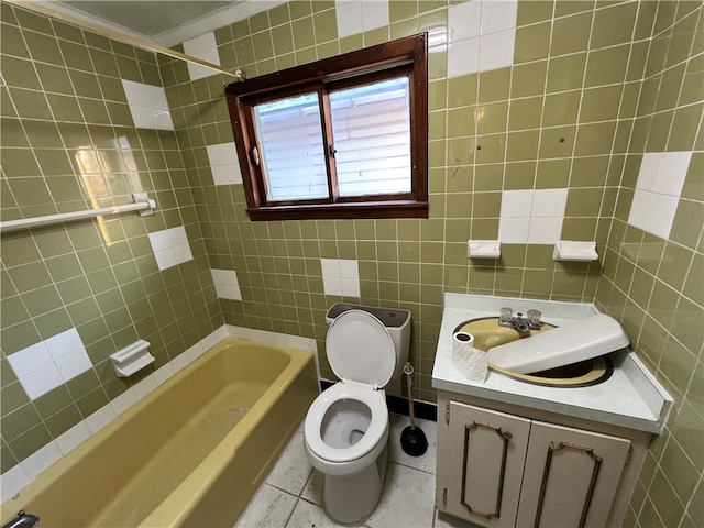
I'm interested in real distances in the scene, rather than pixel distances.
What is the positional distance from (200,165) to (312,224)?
836mm

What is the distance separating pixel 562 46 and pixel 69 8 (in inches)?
82.5

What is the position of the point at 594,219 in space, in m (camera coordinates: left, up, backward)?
(-0.98, 0.18, -1.12)

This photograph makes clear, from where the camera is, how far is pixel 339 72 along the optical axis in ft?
4.24

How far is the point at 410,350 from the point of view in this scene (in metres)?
1.63

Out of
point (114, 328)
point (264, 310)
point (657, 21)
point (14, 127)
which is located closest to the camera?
point (657, 21)

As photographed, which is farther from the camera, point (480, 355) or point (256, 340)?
point (256, 340)

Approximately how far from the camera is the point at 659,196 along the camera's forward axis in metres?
0.84

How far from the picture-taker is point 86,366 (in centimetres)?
137

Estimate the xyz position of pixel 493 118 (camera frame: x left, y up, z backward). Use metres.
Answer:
(-0.57, 0.59, -1.13)

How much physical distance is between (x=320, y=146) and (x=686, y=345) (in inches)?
61.2

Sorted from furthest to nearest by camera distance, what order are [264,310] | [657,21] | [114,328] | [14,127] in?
[264,310] → [114,328] → [14,127] → [657,21]

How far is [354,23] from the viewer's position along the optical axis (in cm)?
121

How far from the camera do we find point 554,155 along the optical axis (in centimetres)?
110

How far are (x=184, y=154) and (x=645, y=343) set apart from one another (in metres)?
2.35

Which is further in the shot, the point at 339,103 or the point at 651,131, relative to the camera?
the point at 339,103

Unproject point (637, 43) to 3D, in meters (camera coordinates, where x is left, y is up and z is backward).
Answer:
(-0.96, 0.74, -0.93)

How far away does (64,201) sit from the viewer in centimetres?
128

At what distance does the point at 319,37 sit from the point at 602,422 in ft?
6.00

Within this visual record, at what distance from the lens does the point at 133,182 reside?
1538 mm

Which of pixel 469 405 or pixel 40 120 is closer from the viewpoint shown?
pixel 469 405

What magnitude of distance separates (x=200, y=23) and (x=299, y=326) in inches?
69.9

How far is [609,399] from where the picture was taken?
2.81 ft
